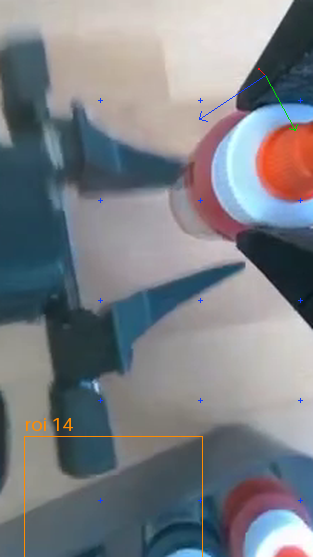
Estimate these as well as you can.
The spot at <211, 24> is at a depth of 11 in.
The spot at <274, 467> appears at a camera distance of 8 in.
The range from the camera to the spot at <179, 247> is 11 in.
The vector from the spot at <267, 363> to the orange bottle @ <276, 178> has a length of 8 in.
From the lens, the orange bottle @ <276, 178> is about 4 in away.
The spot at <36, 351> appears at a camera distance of 11 in.
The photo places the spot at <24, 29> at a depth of 11 in.
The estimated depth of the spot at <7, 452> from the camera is 10 in.
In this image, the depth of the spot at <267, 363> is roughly 11 in.
